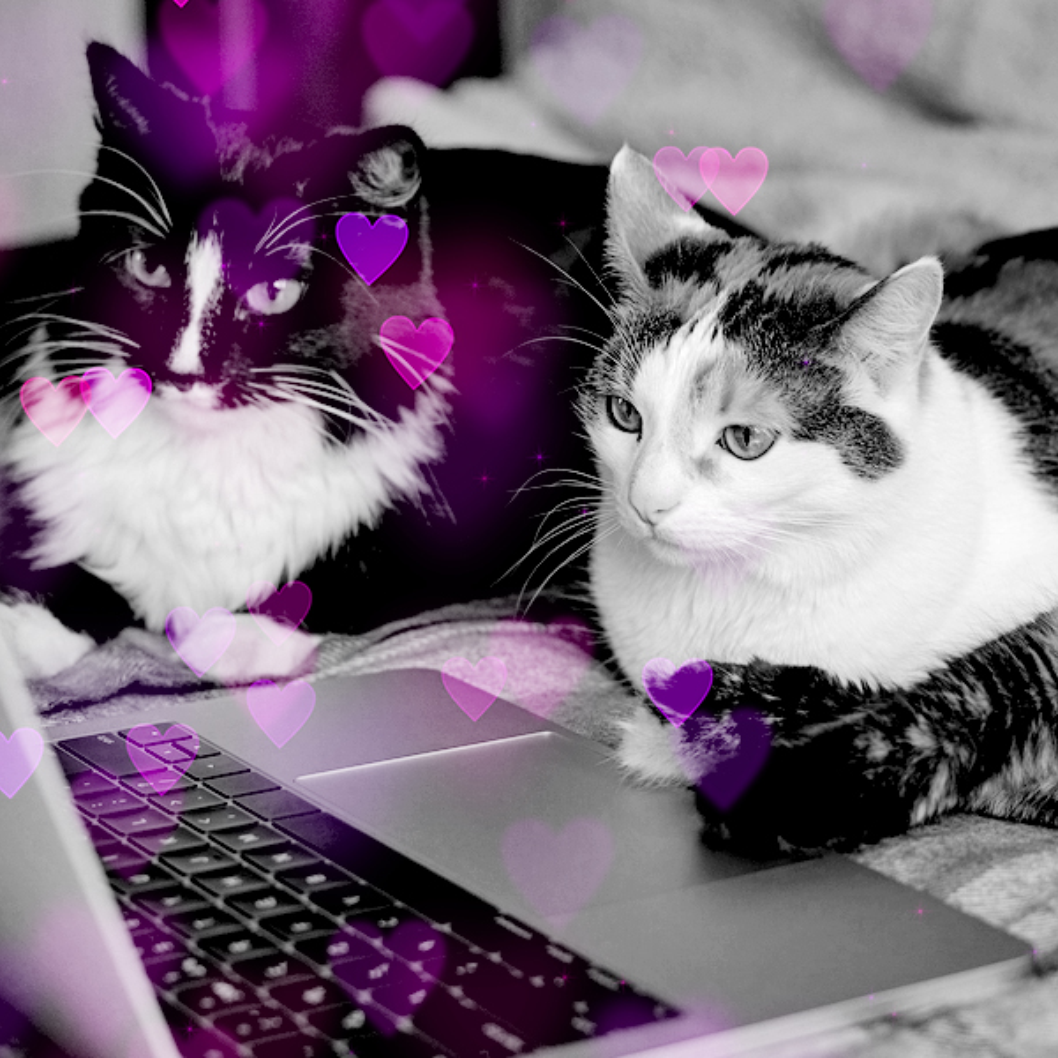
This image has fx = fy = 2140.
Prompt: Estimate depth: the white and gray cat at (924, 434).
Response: That's 29.3 inches.

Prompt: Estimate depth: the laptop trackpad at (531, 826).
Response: That's 24.5 inches.

